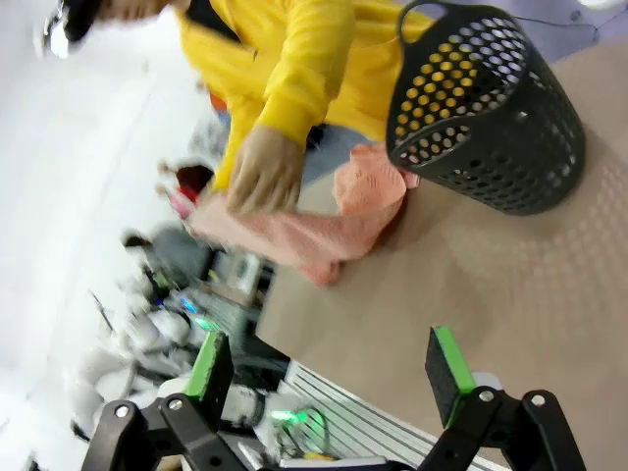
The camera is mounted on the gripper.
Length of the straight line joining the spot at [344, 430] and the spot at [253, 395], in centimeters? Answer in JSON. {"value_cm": 32}
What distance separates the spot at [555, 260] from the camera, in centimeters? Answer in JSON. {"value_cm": 38}
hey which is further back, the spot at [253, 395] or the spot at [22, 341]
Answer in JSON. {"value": "spot at [22, 341]"}
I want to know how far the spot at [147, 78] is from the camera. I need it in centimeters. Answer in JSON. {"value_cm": 393}
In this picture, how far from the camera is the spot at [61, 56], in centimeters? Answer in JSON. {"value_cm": 337}
